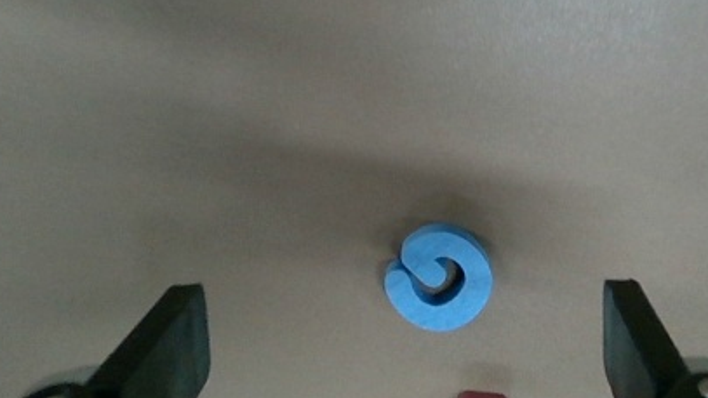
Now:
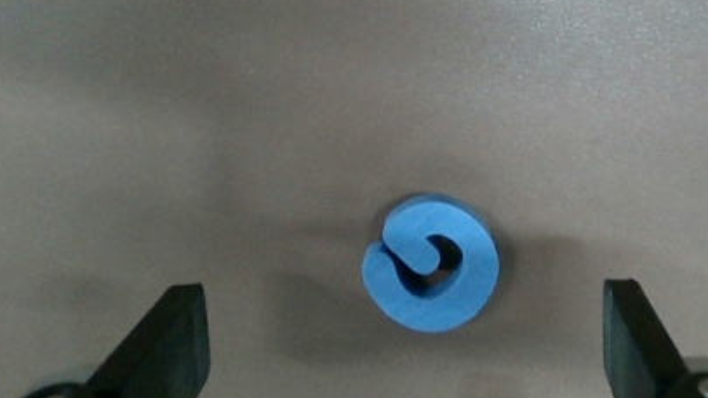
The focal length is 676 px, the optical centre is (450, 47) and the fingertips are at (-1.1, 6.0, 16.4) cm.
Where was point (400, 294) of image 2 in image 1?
[414, 302]
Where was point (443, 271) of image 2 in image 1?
[448, 285]
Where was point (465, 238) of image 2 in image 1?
[466, 260]
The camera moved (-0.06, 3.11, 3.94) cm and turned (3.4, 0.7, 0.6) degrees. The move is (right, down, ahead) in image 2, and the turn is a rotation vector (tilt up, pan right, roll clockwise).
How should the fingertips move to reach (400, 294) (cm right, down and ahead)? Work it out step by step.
Same point in image 1: (414, 302)
Lens distortion: small
Corrected for the turn = (414, 302) rotated by (-3.4, -0.7, -0.6) degrees = (408, 350)
Parallax in y = 350 - 294 = 56 px
Pixels from centre = 350 - 47 = 303 px
Depth = (focal length * move down - pixels from centre * move ahead) / parallax = (676 * 3.11 - 303 * 3.94) / 56 = (2102.36 - 1193.82) / 56 = 908.54 / 56 = 16.2 cm
Right of the camera = (x - centre x) * depth / focal length = (400 - 450) * 16.2 / 676 = -1.2 cm
Down from the camera = (y - centre y) * depth / focal length = (294 - 47) * 16.2 / 676 = 5.9 cm
Offset = (right, down, depth) - fingertips = (-1.2, 5.9, 16.2) - (-1.1, 6.0, 16.4) = (-0.1, -0.1, -0.2) cm
Between the fingers? yes
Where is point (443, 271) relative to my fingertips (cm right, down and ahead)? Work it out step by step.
Same point in image 1: (448, 285)
Lens distortion: small
Corrected for the turn = (448, 285) rotated by (-3.4, -0.7, -0.6) degrees = (442, 331)
Parallax in y = 331 - 271 = 60 px
Pixels from centre = 331 - 47 = 284 px
Depth = (focal length * move down - pixels from centre * move ahead) / parallax = (676 * 3.11 - 284 * 3.94) / 60 = (2102.36 - 1118.96) / 60 = 983.4 / 60 = 16.4 cm
Right of the camera = (x - centre x) * depth / focal length = (443 - 450) * 16.4 / 676 = -0.2 cm
Down from the camera = (y - centre y) * depth / focal length = (271 - 47) * 16.4 / 676 = 5.4 cm
Offset = (right, down, depth) - fingertips = (-0.2, 5.4, 16.4) - (-1.1, 6.0, 16.4) = (0.9, -0.6, 0.0) cm
Between the fingers? yes
